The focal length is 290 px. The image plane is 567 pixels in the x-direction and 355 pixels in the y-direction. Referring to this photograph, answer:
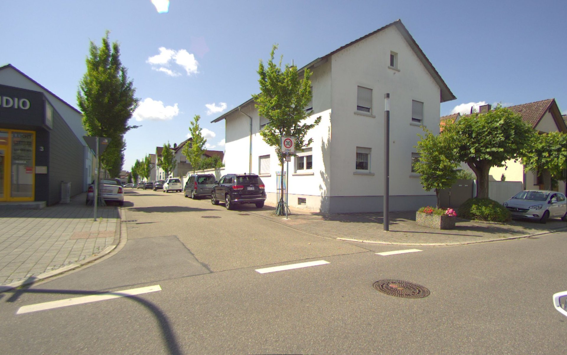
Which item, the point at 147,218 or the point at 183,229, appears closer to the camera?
the point at 183,229

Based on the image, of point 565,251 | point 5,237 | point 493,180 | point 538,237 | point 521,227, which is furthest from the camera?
point 493,180

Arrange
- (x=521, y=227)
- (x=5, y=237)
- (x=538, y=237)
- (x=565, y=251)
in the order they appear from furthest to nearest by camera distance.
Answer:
(x=521, y=227) > (x=538, y=237) > (x=565, y=251) > (x=5, y=237)

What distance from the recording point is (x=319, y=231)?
30.9 ft

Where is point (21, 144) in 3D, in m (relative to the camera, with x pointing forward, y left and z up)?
(11.94, 10.85, 1.38)

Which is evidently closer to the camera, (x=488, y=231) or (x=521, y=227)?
(x=488, y=231)

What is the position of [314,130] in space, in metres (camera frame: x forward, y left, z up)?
(14.02, -1.41, 2.30)

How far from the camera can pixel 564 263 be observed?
6.11 metres

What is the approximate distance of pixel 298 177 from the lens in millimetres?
15195

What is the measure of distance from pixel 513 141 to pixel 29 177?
20145 mm

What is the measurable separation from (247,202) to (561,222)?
15.3m

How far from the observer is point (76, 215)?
10934mm

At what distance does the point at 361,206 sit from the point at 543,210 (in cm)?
830

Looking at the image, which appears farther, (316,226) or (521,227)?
(521,227)

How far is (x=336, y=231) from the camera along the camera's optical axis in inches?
377

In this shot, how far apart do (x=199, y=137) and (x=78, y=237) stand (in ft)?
70.4

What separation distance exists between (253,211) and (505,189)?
19.8 metres

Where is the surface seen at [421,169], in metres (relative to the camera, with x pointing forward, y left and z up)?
(11.40, -5.33, 0.37)

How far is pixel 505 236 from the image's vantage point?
9798 millimetres

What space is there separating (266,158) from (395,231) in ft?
34.3

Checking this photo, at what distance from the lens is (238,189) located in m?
14.1

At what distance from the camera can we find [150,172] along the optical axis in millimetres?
77383

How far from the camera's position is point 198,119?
1075 inches
